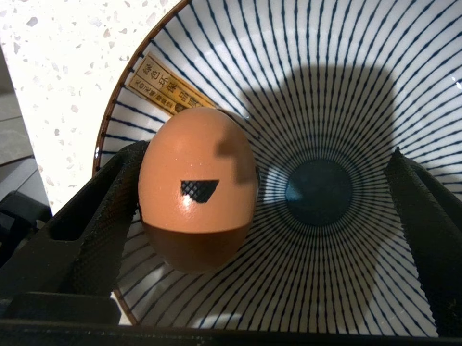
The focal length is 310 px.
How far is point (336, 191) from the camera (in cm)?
13.9
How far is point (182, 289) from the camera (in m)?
0.13
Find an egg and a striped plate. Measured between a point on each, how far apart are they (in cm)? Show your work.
Egg: pixel (198, 186), depth ≈ 9.2 cm
Striped plate: pixel (347, 80), depth ≈ 13.0 cm
Gap in the image plane ≈ 7.1 cm
Depth gap = 13.0 - 9.2 = 3.8 cm
Total distance = sqrt(gap in the image plane^2 + depth gap^2) = sqrt(7.1^2 + 3.8^2) = 8.1 cm
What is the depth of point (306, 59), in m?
0.13
